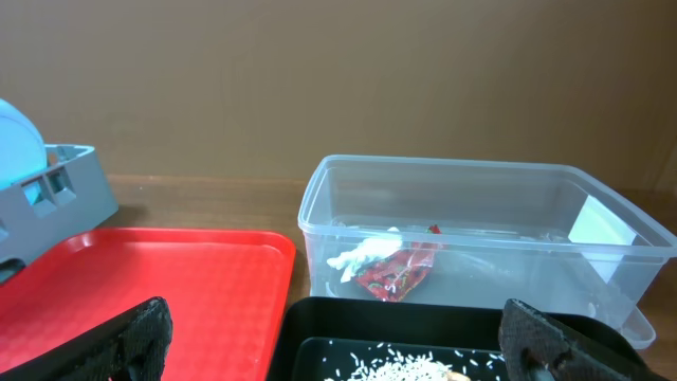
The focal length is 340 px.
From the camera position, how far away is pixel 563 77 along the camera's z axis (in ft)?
1.712

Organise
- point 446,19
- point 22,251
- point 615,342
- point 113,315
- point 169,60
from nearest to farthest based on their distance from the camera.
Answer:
point 615,342, point 113,315, point 22,251, point 446,19, point 169,60

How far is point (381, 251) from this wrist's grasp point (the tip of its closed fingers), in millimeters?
204

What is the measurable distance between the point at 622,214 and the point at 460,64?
1.010ft

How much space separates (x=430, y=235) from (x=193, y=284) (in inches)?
10.35

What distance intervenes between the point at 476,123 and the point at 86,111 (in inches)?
27.02

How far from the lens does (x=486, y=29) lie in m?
0.504

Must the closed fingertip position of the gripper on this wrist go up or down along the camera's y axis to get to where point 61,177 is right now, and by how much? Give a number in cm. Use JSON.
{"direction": "up", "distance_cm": 5.1}

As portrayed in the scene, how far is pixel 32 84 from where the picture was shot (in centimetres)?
60.2

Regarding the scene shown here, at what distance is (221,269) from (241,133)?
28.4 cm

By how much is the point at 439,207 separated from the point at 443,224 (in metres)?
0.028

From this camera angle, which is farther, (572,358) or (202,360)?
(202,360)

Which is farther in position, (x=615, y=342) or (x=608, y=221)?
(x=608, y=221)

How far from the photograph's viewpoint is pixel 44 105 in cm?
61.8

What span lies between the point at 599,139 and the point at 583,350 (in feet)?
2.080

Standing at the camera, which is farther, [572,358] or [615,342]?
[615,342]

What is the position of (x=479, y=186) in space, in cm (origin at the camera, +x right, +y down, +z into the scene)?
(18.1, -0.3, 43.0)

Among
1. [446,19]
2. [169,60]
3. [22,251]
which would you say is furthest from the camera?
[169,60]

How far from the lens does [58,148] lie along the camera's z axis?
1.647 ft

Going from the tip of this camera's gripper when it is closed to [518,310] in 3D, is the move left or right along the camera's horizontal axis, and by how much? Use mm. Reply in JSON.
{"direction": "right", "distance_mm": 47}

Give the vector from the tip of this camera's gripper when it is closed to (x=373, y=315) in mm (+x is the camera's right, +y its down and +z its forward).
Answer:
(35, 78, 211)

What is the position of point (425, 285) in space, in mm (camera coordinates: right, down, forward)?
(82, 87, 312)

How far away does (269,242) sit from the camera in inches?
17.36

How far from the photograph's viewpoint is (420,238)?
0.282 metres

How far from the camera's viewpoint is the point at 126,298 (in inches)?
14.11

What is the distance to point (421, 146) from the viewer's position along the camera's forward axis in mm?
590

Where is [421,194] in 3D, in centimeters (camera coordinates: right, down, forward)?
(11.2, 0.6, 44.7)
